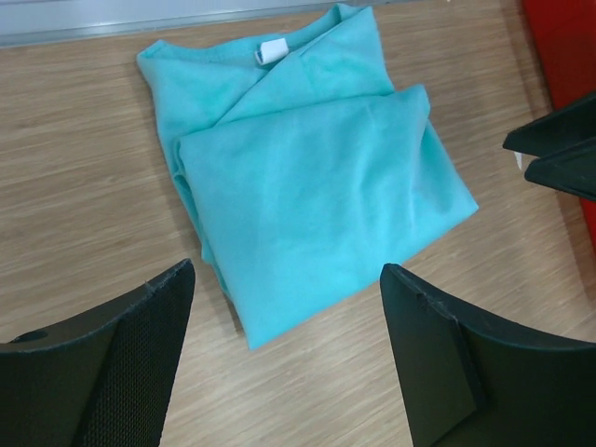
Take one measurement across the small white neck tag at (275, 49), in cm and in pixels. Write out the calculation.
Real size ≈ 2.9 cm
Opposite edges: (255, 56), (288, 46)
Size in pixels = √((288 − 255)² + (56 − 46)²) = 34 px
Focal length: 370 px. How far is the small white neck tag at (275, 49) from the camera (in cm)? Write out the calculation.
Depth = focal length × real size ÷ size in pixels = 370 × 2.9 ÷ 34 = 31.6 cm
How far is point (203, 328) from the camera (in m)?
0.275
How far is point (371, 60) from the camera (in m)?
0.313
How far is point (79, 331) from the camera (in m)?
0.080
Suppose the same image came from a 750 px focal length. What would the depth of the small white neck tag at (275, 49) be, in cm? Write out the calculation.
Depth = focal length × real size ÷ size in pixels = 750 × 2.9 ÷ 34 = 64.0 cm
